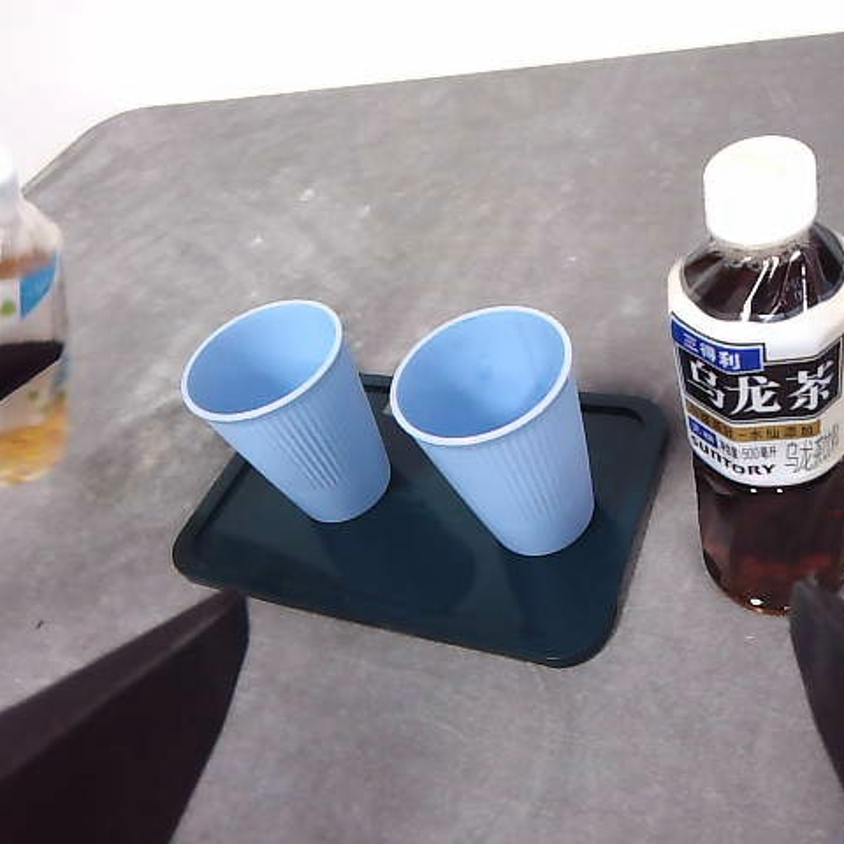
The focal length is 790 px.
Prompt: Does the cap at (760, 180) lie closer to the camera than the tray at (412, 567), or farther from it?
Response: closer

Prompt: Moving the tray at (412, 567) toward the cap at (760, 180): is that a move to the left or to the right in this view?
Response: right

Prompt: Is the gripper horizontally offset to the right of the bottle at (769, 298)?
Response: no

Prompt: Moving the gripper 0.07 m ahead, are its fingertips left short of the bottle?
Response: yes

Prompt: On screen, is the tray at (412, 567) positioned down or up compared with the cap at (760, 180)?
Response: down

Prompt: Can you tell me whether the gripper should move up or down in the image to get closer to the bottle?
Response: up

